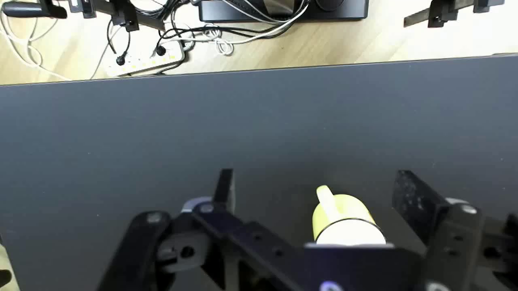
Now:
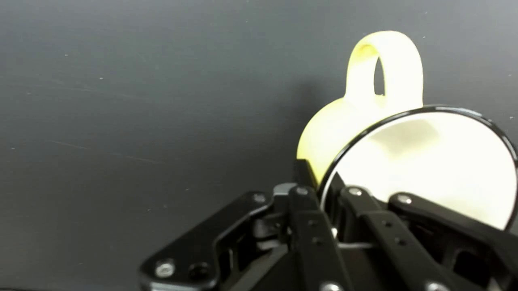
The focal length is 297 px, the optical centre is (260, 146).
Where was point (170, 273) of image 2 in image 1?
on the gripper
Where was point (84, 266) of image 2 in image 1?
out of view
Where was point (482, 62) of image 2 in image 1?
[367, 184]
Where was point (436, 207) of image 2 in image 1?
on the gripper
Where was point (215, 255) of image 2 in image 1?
on the gripper
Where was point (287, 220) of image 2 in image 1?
on the gripper
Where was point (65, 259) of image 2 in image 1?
out of view
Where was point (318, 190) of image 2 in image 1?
on the gripper
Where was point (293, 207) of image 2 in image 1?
on the gripper
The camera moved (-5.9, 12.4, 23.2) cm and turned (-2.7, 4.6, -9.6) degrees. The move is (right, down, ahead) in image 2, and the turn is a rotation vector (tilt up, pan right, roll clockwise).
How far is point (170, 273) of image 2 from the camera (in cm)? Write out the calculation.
In image 1: it moves with the camera, so can't triangulate
Depth by eye ≈ 8.2 cm
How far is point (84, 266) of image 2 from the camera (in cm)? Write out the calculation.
In image 1: out of view, so can't triangulate
Depth by eye ≈ 32.5 cm
